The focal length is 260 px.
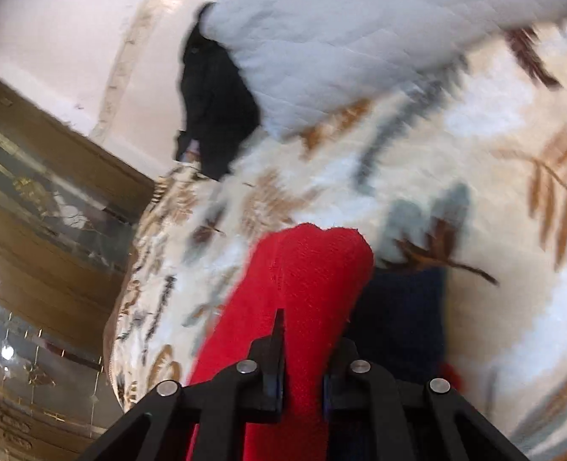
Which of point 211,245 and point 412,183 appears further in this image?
point 211,245

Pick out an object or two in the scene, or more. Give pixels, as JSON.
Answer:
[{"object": "wooden glass cabinet", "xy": [40, 210]}, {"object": "sweater", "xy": [307, 270]}]

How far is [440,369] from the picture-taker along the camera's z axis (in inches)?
4.78

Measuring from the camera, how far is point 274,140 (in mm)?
442

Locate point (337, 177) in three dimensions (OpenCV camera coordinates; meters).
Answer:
(0.061, -0.061, 0.293)

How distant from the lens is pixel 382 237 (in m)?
0.213

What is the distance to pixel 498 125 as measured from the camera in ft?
0.510

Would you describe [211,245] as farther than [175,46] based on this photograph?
No

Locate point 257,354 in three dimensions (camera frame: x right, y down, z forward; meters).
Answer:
(-0.009, 0.041, 0.080)

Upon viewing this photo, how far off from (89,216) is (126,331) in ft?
2.804

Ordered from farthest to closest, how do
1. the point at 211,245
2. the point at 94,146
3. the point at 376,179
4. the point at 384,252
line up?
the point at 94,146 → the point at 211,245 → the point at 376,179 → the point at 384,252

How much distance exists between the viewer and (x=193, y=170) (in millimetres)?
685

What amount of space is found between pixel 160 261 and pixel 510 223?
2.255 ft

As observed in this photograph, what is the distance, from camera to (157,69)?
81.0 centimetres

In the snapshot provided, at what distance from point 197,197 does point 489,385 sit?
663mm

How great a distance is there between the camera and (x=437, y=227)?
0.175 metres

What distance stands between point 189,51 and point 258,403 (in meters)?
0.865

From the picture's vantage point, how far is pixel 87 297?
1016mm
